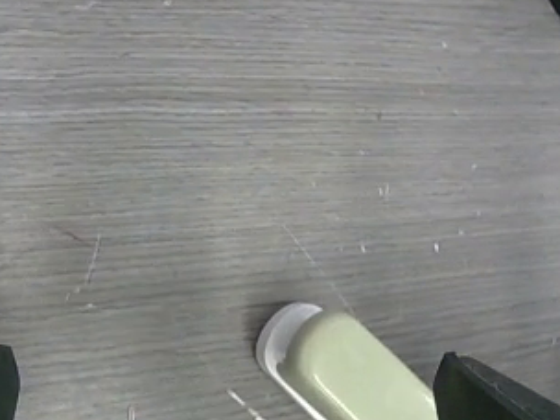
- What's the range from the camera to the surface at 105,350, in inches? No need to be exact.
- 9 inches.
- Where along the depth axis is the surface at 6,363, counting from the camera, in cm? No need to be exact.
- 14 centimetres.
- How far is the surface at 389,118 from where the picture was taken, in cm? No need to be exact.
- 28 centimetres.
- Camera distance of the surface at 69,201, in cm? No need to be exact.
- 22 centimetres.
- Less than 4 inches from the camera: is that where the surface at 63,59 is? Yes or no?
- No.
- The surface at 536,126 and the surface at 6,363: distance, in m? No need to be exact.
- 0.25 metres.
